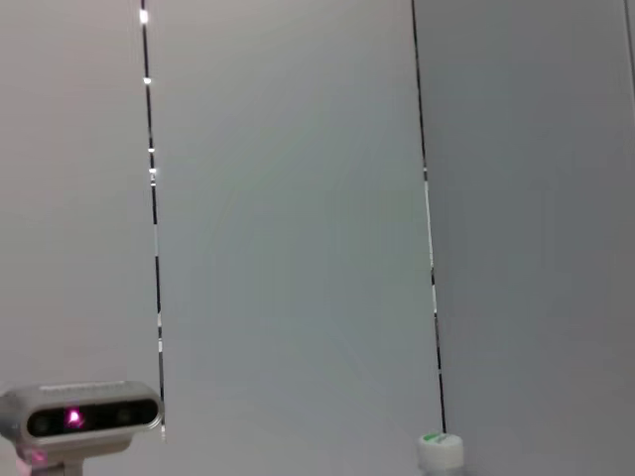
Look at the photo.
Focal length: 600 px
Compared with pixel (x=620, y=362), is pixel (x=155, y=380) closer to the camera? no
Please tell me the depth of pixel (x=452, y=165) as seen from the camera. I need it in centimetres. 84.0 centimetres
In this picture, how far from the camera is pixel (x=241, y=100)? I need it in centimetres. 83.0 centimetres
